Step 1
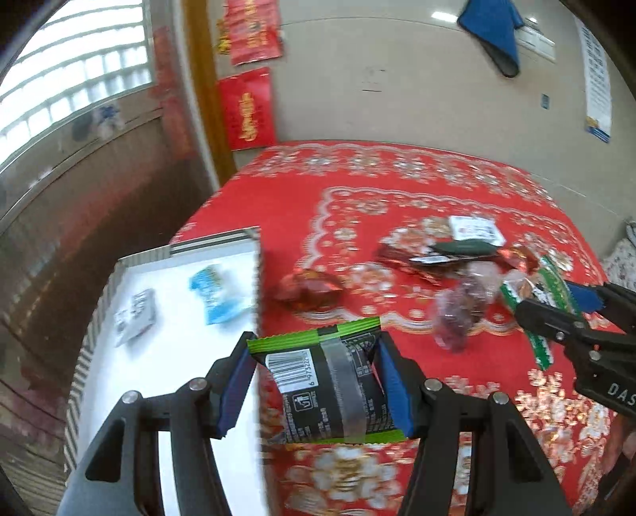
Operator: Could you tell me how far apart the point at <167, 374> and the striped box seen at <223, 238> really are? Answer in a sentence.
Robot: The direct distance between the point at <167, 374> and the striped box seen at <223, 238> works out to 6.8 in.
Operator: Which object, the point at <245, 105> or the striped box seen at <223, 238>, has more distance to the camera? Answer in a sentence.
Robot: Comparing the point at <245, 105> with the striped box seen at <223, 238>, the object at greater depth is the point at <245, 105>.
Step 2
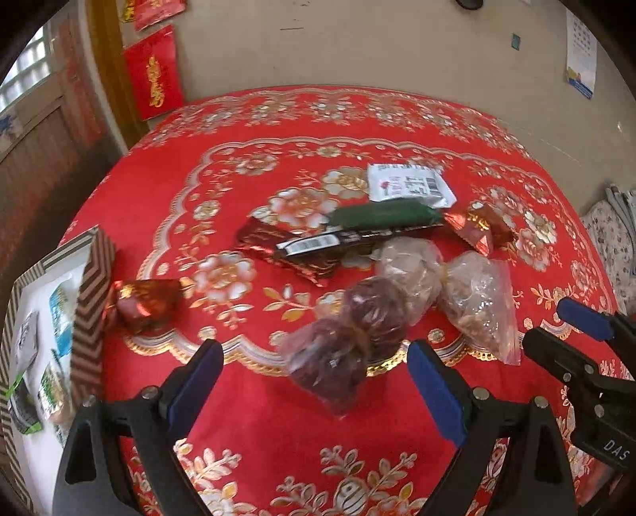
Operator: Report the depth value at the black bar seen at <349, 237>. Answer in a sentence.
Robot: The image puts the black bar seen at <349, 237> at a depth of 6.2 in.
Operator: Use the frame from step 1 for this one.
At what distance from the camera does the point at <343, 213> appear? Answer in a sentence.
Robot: The camera's distance to the point at <343, 213> comes out to 13.9 in.
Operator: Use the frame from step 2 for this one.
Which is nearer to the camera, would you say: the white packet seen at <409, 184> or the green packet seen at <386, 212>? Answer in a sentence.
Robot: Between the white packet seen at <409, 184> and the green packet seen at <386, 212>, the one closer to the camera is the green packet.
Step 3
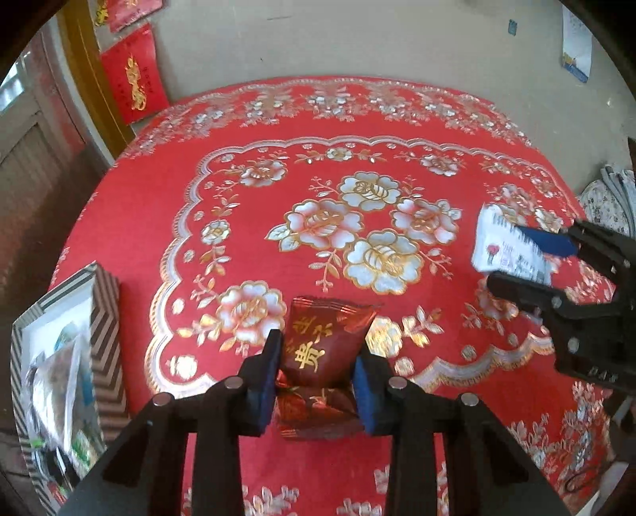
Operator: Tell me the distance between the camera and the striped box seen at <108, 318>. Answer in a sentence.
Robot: The striped box seen at <108, 318> sits 5.5 in from the camera.
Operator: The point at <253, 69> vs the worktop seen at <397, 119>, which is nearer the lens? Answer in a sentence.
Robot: Of the point at <253, 69> and the worktop seen at <397, 119>, the one in front from the camera's view is the worktop seen at <397, 119>.
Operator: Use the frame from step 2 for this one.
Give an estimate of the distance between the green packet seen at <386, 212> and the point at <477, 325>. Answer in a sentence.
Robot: In the real scene, the green packet seen at <386, 212> and the point at <477, 325> are separated by 4.1 in, point to point.
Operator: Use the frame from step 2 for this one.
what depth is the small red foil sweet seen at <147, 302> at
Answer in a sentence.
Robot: Along the camera's viewing axis, the small red foil sweet seen at <147, 302> is 5.2 in out.
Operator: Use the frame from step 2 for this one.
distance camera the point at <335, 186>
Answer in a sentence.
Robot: The camera's distance to the point at <335, 186> comes out to 8.8 in.
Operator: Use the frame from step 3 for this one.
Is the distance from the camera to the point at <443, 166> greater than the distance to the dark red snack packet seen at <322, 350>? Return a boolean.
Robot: true
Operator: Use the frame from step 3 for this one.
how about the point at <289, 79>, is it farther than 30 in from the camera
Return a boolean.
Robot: false
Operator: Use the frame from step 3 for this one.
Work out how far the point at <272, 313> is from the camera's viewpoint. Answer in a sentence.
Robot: The camera is separated from the point at <272, 313> by 6.3 in.
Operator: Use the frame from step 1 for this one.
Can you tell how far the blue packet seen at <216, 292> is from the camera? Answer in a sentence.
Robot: Looking through the camera, the blue packet seen at <216, 292> is about 9.0 in away.
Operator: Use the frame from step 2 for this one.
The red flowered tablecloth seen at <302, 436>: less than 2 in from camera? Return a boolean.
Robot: false
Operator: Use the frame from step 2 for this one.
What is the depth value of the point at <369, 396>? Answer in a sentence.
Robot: Along the camera's viewing axis, the point at <369, 396> is 5.0 in out.
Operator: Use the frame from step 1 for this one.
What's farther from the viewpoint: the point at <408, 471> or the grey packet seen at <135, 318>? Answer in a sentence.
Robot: When the point at <408, 471> and the grey packet seen at <135, 318> are compared by camera distance, the farther is the grey packet seen at <135, 318>.
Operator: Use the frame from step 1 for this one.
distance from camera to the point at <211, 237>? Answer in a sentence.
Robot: The camera's distance to the point at <211, 237> comes out to 11.1 in.
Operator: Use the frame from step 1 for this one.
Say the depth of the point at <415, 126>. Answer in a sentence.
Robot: Along the camera's viewing axis, the point at <415, 126> is 21.8 in out.
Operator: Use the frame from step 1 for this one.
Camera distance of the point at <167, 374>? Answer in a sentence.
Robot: The point at <167, 374> sits 7.6 in from the camera.
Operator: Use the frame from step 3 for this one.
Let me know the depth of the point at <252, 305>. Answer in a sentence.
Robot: Relative to the camera, the point at <252, 305> sits at a depth of 6.4 in.
